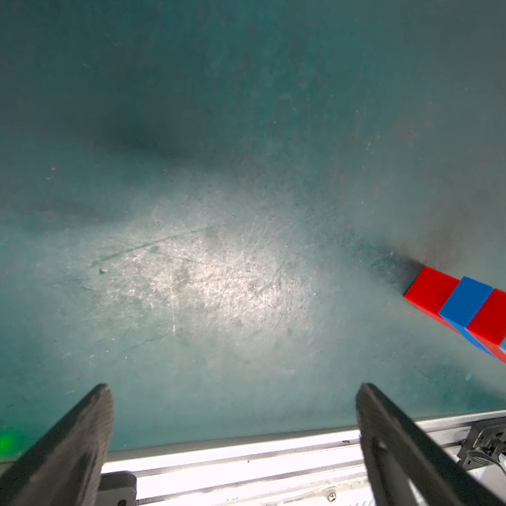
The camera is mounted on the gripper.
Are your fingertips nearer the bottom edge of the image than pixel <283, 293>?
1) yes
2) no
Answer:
1
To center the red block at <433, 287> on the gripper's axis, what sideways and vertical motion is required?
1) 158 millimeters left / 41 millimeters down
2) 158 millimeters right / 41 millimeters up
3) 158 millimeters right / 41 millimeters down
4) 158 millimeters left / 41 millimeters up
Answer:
3
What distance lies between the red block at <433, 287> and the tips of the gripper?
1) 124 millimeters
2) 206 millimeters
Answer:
2
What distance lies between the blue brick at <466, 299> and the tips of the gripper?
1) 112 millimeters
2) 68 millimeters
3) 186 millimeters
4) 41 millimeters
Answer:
3
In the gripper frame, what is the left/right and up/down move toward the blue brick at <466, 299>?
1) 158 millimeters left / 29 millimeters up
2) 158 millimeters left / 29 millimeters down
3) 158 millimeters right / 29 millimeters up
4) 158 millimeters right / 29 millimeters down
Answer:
4
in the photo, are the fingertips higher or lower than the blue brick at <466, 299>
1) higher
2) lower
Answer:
2
